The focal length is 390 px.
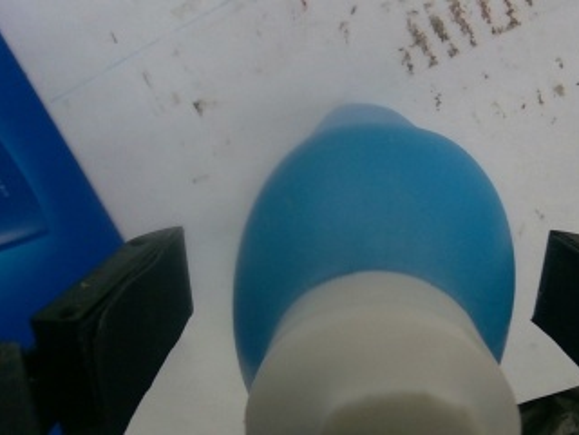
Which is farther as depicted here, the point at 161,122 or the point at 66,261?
the point at 161,122

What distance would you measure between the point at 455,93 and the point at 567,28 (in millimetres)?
62

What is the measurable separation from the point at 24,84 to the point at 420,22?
0.219 metres

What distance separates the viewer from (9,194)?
0.194 m

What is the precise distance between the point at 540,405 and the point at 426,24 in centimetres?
37.9

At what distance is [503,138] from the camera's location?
0.677 ft

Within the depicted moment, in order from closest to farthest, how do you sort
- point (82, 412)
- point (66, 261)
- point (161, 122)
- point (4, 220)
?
point (82, 412)
point (4, 220)
point (66, 261)
point (161, 122)

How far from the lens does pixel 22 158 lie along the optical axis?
209mm

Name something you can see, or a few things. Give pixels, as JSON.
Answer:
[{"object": "blue bottle", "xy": [373, 245]}]

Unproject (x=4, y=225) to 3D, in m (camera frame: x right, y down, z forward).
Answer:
(-0.127, 0.004, 0.186)

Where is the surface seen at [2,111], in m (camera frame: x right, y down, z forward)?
(-0.144, -0.053, 0.209)

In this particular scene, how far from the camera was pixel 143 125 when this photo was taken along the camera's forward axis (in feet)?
0.770

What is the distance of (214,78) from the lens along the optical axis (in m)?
0.221

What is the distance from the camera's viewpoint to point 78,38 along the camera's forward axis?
0.227m

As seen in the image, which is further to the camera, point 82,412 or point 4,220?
point 4,220

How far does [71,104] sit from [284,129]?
12.5cm

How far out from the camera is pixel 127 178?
24.5cm

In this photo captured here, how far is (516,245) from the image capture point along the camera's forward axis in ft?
0.725
